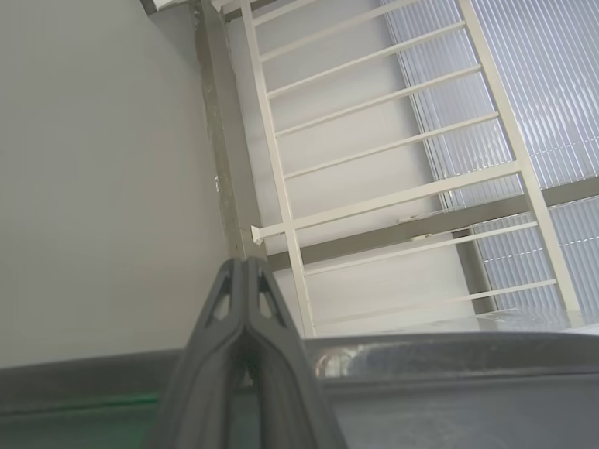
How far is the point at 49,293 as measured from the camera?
59.4 cm

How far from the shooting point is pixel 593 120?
3.655ft

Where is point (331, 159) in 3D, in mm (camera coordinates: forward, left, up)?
(1224, -98, 209)

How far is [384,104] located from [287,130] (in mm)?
315

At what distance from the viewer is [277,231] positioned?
119.5 cm

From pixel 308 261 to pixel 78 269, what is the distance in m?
0.729

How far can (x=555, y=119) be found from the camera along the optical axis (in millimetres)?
1137

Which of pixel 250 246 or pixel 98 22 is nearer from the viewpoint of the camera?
pixel 98 22

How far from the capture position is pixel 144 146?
0.927 metres

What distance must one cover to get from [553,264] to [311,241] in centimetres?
63.7

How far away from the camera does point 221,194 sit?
124.6 cm

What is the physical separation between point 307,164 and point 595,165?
2.630 ft

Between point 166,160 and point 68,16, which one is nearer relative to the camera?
point 68,16

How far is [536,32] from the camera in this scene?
1.160m

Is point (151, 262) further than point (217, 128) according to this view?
No

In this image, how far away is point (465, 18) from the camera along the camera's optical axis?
3.637 feet

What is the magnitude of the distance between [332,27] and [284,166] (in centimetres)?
48.3

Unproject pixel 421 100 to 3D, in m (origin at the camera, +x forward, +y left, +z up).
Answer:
(1.179, -0.367, 0.379)

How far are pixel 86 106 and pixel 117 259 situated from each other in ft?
1.115

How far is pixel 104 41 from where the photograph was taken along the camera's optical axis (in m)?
0.862

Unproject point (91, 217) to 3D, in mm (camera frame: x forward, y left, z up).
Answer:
(712, 415, 11)
